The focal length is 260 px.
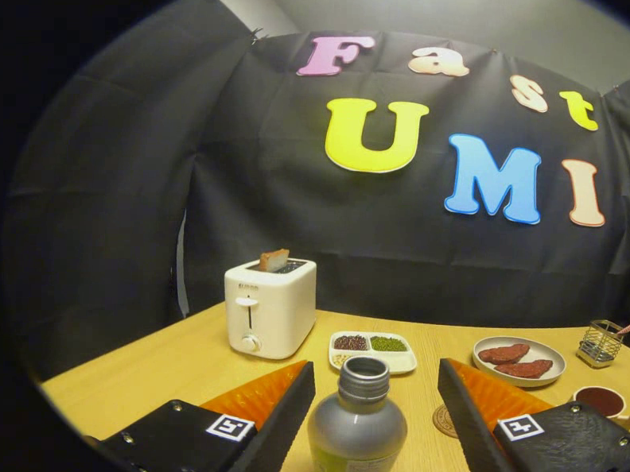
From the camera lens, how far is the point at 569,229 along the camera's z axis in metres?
0.532

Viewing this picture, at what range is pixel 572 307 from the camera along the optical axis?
0.501 m

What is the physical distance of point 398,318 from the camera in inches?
25.82

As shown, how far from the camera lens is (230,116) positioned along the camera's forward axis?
32.65 inches

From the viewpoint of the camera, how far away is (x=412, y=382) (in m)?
0.333

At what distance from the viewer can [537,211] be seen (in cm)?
57.2

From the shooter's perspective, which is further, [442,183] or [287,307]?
[442,183]

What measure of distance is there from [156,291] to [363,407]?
0.830 metres

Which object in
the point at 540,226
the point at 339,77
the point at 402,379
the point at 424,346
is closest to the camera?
the point at 402,379

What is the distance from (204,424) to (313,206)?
689 mm

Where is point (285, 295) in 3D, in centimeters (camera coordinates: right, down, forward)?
(-5.0, 10.7, 40.3)

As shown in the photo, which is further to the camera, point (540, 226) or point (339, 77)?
point (339, 77)

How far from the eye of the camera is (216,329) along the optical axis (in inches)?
22.07

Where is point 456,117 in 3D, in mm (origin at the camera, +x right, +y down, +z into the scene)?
(409, -452, 658)

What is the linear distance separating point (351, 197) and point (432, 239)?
255 mm

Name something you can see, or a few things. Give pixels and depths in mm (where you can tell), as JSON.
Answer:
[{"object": "round plate", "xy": [519, 360], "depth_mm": 320}, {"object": "bottle", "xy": [358, 431], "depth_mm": 115}, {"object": "small wire basket", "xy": [599, 342]}, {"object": "wooden table", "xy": [181, 360], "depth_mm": 403}, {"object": "small divided tray", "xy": [372, 351]}]

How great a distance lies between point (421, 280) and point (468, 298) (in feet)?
0.496

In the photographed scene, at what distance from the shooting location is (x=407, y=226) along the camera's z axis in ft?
2.175
